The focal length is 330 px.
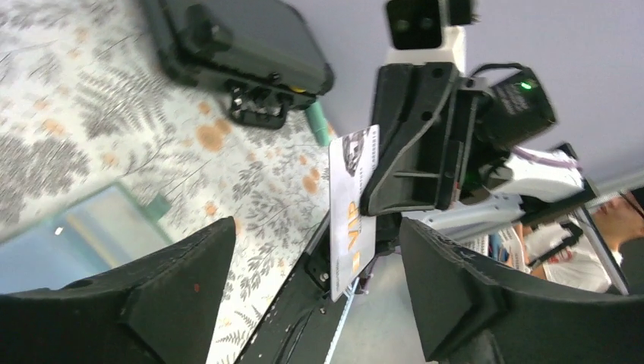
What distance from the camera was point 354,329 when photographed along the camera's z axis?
1.819 feet

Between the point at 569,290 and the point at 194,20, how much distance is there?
0.482 metres

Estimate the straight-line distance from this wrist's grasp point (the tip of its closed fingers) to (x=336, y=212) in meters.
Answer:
0.014

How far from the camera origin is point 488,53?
2.129 ft

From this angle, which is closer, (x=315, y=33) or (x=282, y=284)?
(x=282, y=284)

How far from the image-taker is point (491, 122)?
281mm

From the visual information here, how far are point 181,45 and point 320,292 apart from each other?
42.0cm

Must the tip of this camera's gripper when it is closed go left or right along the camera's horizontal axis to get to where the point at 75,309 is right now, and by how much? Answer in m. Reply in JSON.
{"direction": "left", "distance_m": 0.039}

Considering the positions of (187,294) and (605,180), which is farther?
(605,180)

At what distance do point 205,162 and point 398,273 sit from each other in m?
0.505

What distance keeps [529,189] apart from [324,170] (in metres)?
0.392

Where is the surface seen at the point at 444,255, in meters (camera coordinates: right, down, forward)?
(0.037, 0.021, 0.099)

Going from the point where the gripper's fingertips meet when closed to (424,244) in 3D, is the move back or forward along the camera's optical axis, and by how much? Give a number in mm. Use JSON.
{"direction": "back", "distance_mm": 32}

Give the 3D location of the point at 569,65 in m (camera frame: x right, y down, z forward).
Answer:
(0.472, -0.230, 0.619)

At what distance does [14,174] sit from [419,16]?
372 millimetres

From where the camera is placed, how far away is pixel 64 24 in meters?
0.393

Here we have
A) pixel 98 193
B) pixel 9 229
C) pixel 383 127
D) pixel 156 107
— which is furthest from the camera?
pixel 156 107

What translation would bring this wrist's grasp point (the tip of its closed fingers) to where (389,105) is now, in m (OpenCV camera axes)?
(0.047, -0.074, 0.076)

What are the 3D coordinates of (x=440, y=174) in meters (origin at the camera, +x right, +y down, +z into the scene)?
(0.082, -0.008, 0.229)

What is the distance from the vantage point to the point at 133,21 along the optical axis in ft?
1.561

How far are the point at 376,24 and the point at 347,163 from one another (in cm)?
63.9

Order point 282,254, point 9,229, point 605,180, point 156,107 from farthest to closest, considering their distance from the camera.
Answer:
1. point 605,180
2. point 282,254
3. point 156,107
4. point 9,229

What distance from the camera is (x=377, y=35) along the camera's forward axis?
0.705m

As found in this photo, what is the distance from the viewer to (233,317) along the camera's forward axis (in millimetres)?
400

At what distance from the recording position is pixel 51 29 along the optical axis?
0.378 meters

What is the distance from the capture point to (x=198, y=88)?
0.521 m

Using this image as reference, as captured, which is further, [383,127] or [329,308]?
[329,308]
